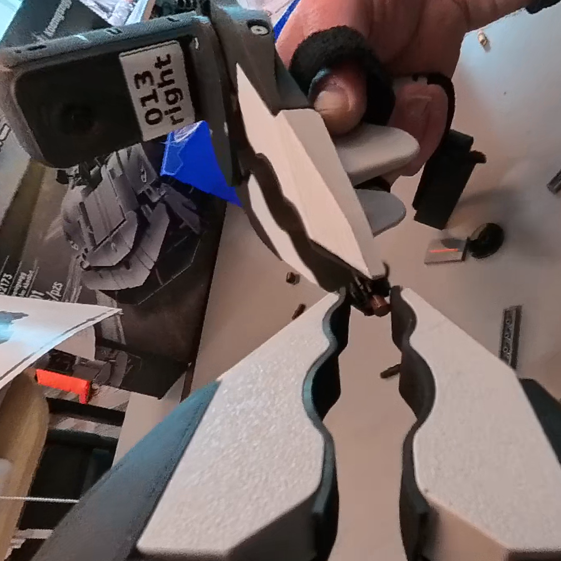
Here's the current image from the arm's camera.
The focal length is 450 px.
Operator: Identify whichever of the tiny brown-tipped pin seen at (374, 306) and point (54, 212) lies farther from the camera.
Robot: point (54, 212)
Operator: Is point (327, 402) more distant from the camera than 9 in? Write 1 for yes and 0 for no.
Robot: 0
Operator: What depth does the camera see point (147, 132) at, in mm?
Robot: 249 mm
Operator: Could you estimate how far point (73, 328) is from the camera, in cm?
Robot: 33.5 cm
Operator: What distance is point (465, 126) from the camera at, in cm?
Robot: 32.7 cm
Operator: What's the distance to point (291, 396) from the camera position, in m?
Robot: 0.089 m
